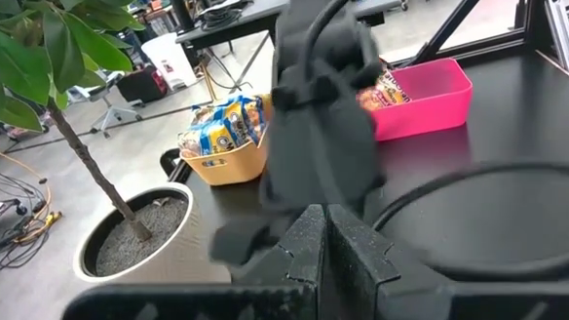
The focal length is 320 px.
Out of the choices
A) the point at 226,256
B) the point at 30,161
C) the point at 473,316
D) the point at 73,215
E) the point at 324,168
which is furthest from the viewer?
the point at 30,161

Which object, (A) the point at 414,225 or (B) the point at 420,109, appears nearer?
(A) the point at 414,225

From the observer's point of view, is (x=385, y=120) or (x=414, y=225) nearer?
(x=414, y=225)

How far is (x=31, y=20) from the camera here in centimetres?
18.8

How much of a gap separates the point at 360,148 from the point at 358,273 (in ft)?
0.347

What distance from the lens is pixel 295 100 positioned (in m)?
0.176

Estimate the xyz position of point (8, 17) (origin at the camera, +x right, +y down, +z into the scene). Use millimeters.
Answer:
(-155, -80, 182)

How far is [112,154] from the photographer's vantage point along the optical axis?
319.1cm

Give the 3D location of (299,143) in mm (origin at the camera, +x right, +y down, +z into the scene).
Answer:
(8, -9, 173)

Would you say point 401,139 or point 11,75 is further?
point 401,139

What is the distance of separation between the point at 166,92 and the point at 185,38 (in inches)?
121.54

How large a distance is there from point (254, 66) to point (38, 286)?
2745mm

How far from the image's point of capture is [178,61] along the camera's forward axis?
3.857m

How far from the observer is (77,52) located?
0.188 meters

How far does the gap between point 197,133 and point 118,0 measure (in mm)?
325

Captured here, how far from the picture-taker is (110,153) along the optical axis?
322.3cm

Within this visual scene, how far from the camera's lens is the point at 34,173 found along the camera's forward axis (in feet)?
11.365

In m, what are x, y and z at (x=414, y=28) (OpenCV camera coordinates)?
(1.263, -1.272, 3.011)

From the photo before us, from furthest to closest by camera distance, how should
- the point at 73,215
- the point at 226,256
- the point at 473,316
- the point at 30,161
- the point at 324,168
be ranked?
the point at 30,161 → the point at 73,215 → the point at 226,256 → the point at 324,168 → the point at 473,316

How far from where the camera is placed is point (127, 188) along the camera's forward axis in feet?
8.378

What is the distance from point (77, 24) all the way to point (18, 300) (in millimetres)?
2466

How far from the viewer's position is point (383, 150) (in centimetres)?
51.0

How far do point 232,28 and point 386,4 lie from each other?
19.94 inches
